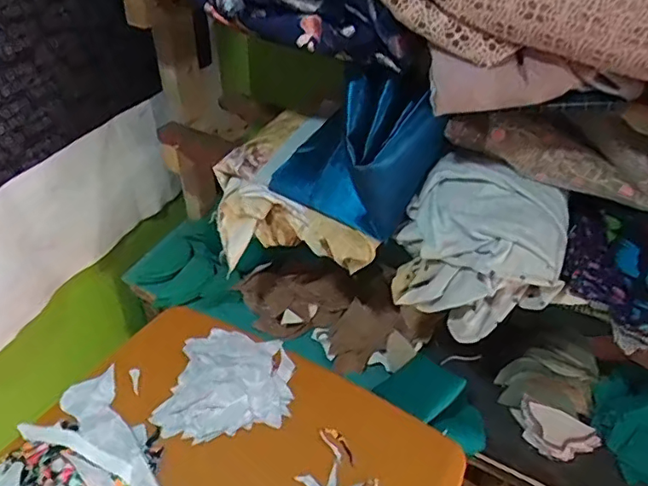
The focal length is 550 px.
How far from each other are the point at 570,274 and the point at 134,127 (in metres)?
0.769

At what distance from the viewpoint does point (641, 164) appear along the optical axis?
63.7cm

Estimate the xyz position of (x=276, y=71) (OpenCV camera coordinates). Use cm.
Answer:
(-8.1, -29.6, 95.4)

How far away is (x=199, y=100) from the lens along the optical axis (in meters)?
1.003

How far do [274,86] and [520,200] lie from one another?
1.718ft

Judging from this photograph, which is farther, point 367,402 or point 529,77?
point 367,402

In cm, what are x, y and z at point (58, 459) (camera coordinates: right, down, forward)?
(-30.0, 24.5, 62.6)

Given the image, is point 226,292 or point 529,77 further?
point 226,292

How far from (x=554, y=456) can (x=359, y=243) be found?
40.3 cm

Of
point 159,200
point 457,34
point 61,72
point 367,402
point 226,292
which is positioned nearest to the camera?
point 457,34

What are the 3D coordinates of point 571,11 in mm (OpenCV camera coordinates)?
(212, -199, 475)

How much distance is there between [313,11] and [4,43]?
430 mm

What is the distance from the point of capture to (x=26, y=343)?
0.985 m

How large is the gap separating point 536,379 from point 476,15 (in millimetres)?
542

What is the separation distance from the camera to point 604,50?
487mm

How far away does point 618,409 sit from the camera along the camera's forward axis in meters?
0.796

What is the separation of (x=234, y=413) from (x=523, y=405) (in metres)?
0.417

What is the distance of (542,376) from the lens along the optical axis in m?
0.816

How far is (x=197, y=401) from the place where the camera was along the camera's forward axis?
0.698 meters

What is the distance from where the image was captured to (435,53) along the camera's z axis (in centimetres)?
55.5

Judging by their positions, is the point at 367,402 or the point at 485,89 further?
the point at 367,402

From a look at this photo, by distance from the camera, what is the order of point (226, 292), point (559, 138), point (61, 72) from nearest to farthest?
point (559, 138) → point (61, 72) → point (226, 292)

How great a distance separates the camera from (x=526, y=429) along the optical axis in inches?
30.60
